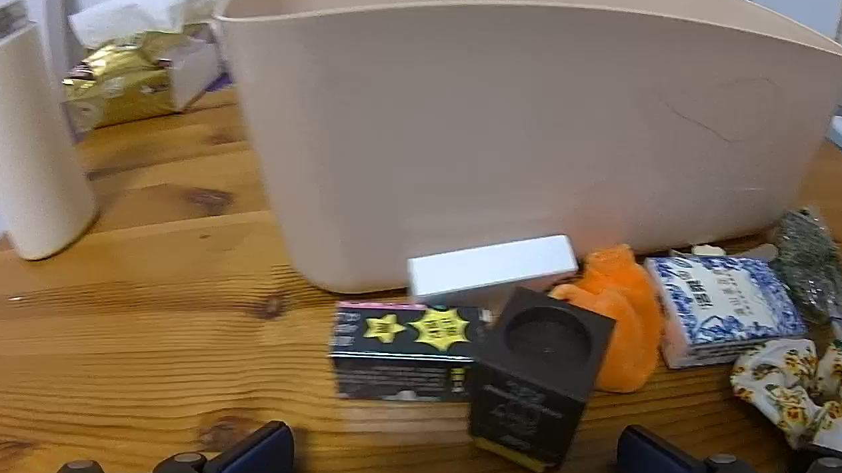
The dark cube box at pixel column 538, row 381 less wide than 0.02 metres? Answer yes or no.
No

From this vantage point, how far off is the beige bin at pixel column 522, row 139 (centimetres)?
Roughly 15.6 centimetres from the viewpoint.

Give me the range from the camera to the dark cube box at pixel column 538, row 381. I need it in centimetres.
It's about 12.5 centimetres away.

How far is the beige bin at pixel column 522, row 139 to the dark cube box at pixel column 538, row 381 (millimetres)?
They're about 80 millimetres apart.

